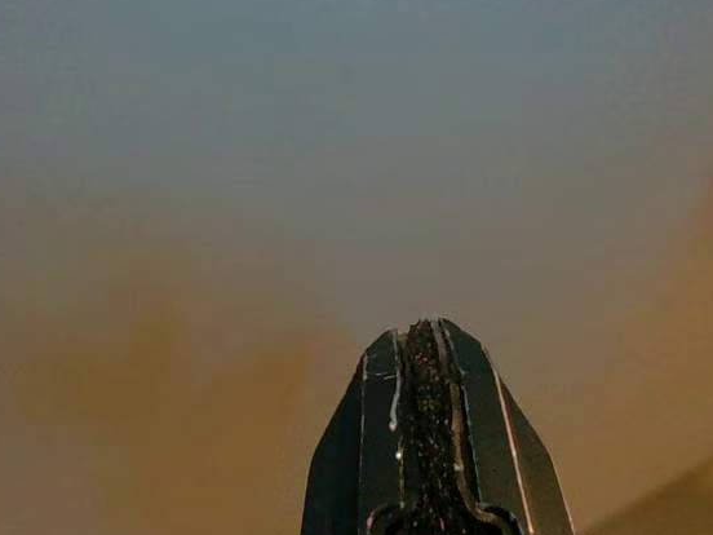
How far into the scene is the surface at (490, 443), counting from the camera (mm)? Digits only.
69

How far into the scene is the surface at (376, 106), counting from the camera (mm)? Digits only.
144

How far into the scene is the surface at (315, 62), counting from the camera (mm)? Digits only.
130

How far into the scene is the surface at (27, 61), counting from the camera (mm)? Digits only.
106

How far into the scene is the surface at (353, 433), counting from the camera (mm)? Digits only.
75

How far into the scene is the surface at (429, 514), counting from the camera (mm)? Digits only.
65

